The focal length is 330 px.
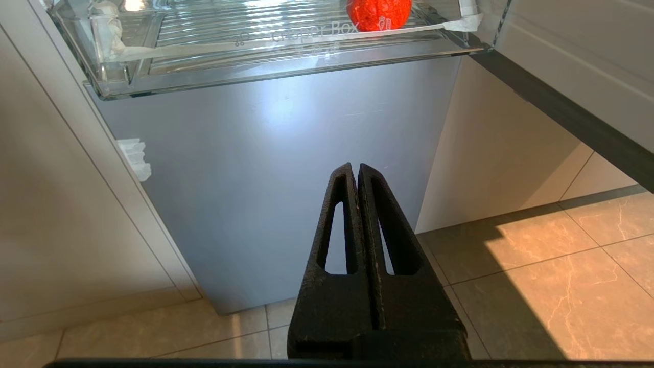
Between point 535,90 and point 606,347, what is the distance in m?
0.987

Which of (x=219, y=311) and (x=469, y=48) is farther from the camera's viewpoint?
(x=219, y=311)

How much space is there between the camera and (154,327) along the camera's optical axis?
1.022m

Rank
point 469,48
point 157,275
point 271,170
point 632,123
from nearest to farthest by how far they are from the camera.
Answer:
point 632,123
point 469,48
point 271,170
point 157,275

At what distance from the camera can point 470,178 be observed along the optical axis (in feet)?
3.147

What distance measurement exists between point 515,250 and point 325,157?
0.895 m

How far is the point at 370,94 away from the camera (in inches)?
23.83

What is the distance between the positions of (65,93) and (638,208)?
6.062 ft

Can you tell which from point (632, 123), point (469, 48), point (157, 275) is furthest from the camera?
point (157, 275)

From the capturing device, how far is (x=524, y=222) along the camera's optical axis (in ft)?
4.165

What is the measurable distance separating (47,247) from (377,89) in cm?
83.8

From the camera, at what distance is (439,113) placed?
2.233 feet

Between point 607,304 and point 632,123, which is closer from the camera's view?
point 632,123

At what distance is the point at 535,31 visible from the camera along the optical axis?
1.170 feet

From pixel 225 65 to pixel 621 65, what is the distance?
14.71 inches

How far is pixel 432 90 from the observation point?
637 mm

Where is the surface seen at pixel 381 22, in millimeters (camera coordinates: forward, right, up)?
(387, 64, 185)

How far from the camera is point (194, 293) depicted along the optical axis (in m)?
1.053

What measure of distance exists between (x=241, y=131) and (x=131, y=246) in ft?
1.638

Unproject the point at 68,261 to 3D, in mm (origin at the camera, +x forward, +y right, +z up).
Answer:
(834, -648, -204)

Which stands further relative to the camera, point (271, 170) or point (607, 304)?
point (607, 304)

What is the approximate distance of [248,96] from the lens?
0.551 m

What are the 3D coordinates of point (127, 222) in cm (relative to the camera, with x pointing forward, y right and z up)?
(78.9, -47.2, -9.7)
